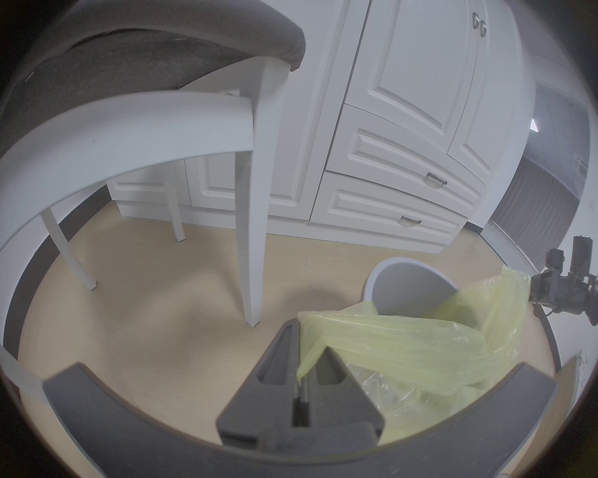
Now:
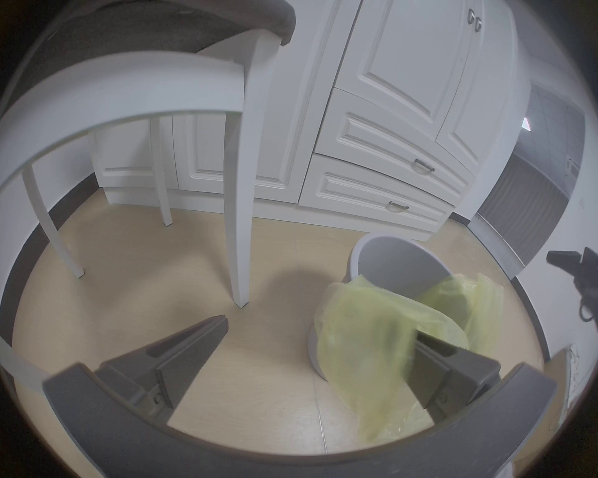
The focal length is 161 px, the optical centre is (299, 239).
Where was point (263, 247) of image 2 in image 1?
[274, 265]
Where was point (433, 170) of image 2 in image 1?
[445, 183]
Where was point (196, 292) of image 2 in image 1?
[208, 310]
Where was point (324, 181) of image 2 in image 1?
[335, 198]
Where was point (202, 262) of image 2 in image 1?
[215, 279]
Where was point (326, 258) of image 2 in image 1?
[337, 275]
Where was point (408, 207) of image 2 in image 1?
[421, 221]
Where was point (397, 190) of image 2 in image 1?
[409, 205]
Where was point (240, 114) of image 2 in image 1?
[250, 152]
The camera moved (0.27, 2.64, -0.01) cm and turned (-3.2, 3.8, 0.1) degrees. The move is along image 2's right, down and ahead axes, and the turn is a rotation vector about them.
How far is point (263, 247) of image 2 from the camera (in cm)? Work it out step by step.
In image 1: (274, 265)
Lens distortion: small
Corrected for the turn = (274, 265) rotated by (3.2, -3.8, -0.1) degrees = (263, 256)
Shift in y = 256 - 247 = 9 px, too small to triangulate
Depth: about 47.6 cm
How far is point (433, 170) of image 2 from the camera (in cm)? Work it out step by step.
In image 1: (445, 183)
Lens distortion: too large to triangulate
Depth: about 46.0 cm
